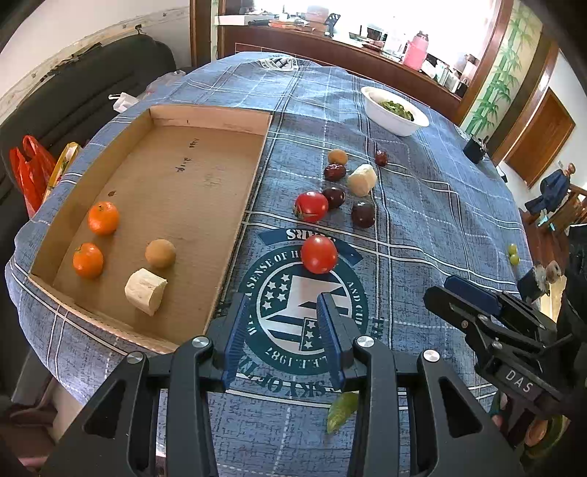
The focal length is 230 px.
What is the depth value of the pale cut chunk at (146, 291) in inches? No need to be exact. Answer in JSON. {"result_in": 6}
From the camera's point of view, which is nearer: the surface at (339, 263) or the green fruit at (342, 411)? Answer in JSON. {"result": "green fruit at (342, 411)"}
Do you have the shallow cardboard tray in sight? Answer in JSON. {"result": true}
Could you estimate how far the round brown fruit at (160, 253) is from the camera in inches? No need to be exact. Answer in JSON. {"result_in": 7}
